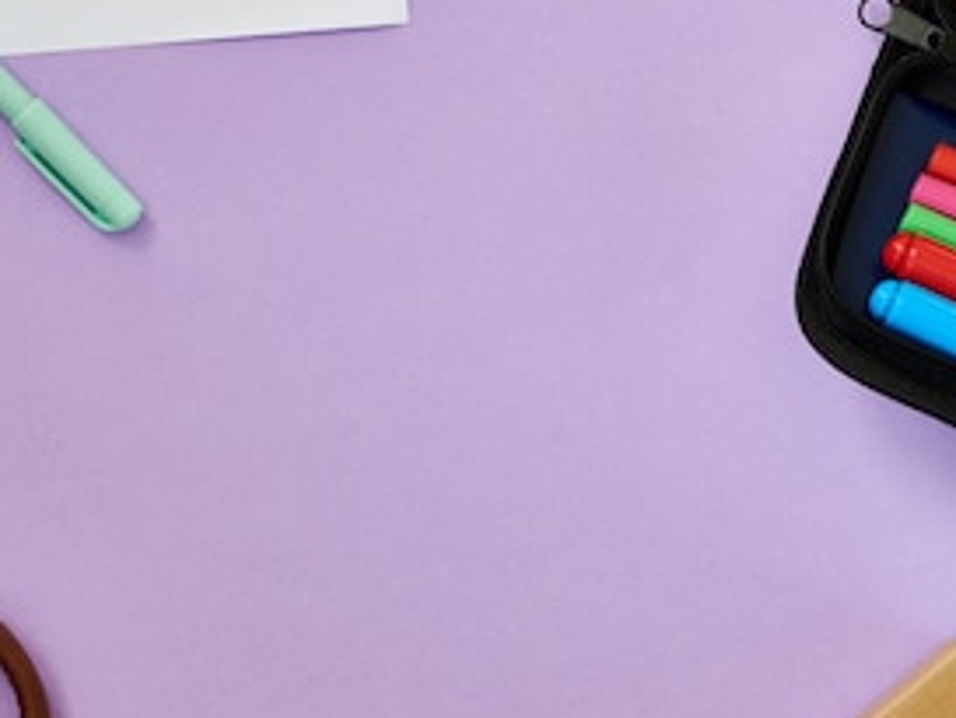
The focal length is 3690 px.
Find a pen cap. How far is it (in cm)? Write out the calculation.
Position in the image: (75, 169)
Endpoints: (19, 113), (131, 225)
Apparent size = sqrt((131 - 19)**2 + (225 - 113)**2) = 158 px
True size ~ 4.1 cm
Distance = focal length * true size / apparent size = 3690 * 4.1 / 158 = 95.8 cm
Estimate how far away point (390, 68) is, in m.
0.955
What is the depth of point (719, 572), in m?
0.960
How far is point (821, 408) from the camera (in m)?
0.959
